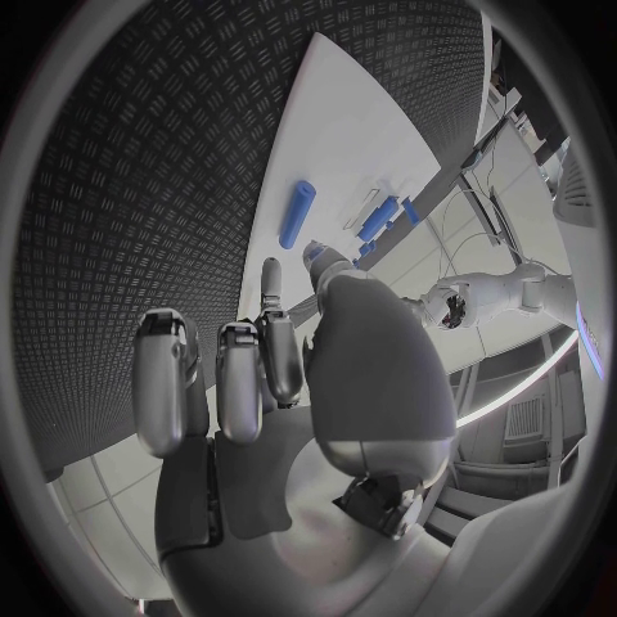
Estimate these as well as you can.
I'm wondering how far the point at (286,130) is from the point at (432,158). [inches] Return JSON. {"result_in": 11}
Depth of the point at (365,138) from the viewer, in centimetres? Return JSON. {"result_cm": 11}
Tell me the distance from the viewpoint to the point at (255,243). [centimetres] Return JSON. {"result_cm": 13}
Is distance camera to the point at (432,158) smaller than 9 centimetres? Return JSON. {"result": false}
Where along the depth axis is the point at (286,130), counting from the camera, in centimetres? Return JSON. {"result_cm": 7}
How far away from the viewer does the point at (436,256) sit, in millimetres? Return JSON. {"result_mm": 1318}
